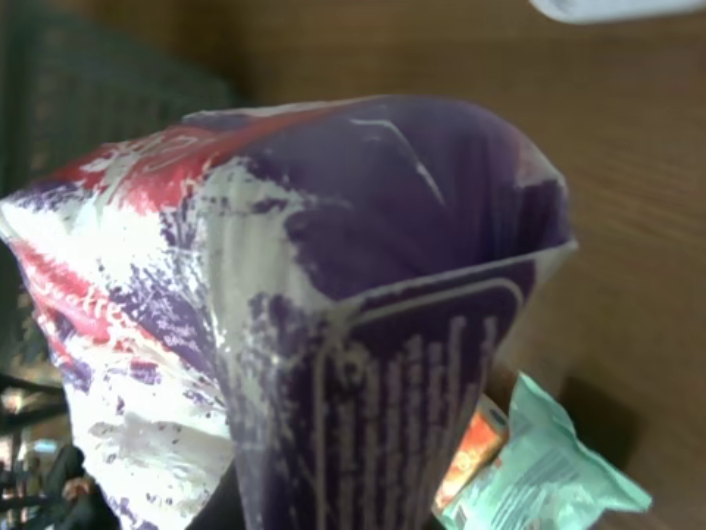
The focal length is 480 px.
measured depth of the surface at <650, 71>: 279 millimetres
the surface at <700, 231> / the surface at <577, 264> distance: 62 millimetres
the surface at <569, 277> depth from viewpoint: 302 millimetres
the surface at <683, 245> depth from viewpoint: 260 millimetres
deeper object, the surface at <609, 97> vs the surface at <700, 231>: the surface at <609, 97>
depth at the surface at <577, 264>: 299 millimetres
